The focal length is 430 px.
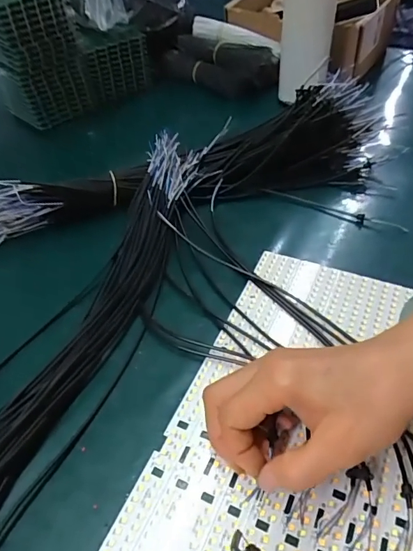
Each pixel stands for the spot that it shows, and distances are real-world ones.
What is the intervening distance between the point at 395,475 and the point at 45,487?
224mm

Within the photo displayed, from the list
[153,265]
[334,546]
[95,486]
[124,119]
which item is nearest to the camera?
[334,546]

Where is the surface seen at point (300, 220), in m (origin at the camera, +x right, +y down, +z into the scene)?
(0.101, -0.059, 0.471)

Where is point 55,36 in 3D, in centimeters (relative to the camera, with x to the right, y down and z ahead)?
(-20.9, -33.0, 59.5)

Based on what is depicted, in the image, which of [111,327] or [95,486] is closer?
[95,486]

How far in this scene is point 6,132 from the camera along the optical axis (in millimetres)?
691

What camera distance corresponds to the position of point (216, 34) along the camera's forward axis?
719 mm

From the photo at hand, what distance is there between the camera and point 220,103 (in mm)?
687

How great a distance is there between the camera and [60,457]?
292 mm

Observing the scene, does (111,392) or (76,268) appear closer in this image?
(111,392)

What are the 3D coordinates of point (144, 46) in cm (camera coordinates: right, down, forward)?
(-10.0, -36.8, 69.8)

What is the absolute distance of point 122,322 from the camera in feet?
1.187

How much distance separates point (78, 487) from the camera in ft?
0.911

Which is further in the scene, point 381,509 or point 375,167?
point 375,167

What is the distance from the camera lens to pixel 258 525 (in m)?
0.256

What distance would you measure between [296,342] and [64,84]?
51.5cm

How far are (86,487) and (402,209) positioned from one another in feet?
1.270

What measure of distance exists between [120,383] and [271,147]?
30.6 cm

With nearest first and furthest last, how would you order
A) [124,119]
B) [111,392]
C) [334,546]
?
1. [334,546]
2. [111,392]
3. [124,119]

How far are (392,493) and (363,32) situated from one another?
0.582 m

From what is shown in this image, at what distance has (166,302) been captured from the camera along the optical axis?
395mm

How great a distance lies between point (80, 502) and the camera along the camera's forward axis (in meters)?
0.271

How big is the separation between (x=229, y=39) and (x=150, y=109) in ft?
0.549
